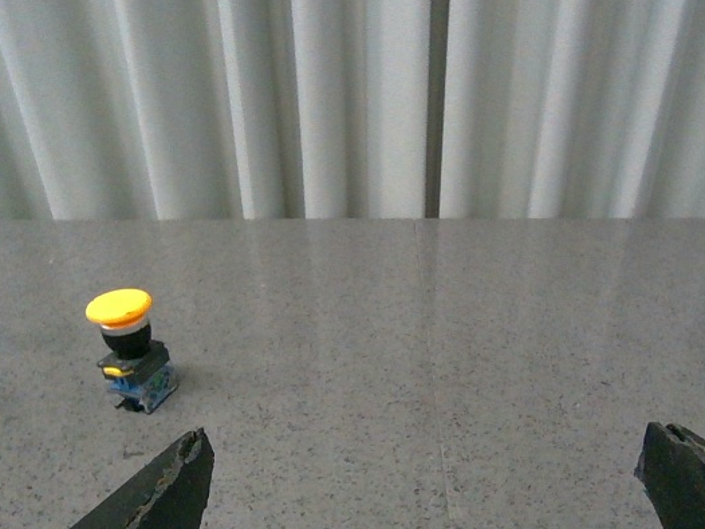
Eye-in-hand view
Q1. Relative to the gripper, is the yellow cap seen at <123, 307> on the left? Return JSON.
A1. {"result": true}

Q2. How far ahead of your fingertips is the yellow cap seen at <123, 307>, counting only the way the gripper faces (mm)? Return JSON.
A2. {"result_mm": 211}

